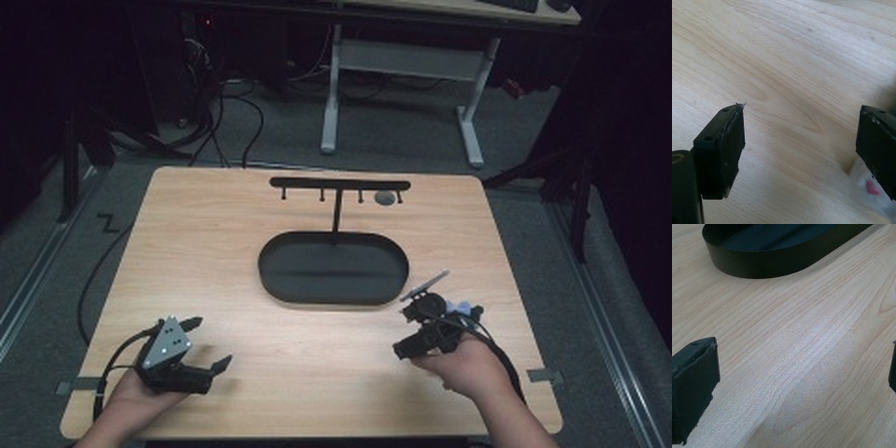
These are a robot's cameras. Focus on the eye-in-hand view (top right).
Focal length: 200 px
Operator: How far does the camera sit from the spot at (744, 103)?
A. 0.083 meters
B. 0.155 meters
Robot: B.
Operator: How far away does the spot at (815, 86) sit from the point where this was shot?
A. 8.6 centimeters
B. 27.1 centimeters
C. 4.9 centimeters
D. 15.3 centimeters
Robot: D.
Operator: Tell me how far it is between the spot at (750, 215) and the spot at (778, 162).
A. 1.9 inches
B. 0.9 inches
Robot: A.
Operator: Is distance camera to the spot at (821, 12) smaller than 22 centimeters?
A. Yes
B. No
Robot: A.
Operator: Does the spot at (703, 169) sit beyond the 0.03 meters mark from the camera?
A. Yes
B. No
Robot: A.
